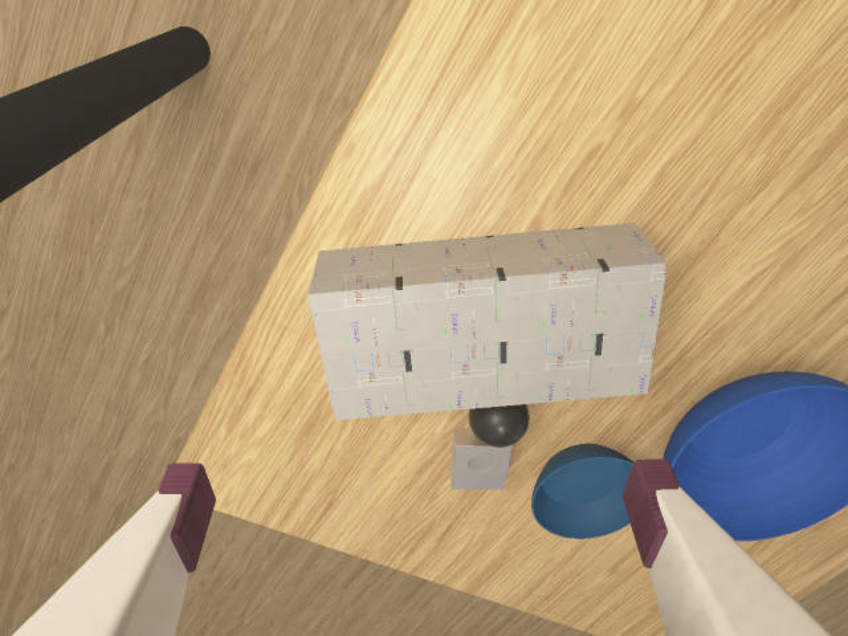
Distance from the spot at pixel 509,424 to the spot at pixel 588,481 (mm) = 171
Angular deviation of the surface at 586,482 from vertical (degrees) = 90
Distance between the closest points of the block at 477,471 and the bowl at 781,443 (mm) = 141
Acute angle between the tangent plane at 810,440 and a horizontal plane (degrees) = 40
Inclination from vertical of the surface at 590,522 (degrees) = 24
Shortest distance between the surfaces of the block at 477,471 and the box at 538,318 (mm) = 86
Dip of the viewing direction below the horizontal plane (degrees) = 58
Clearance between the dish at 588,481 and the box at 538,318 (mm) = 105
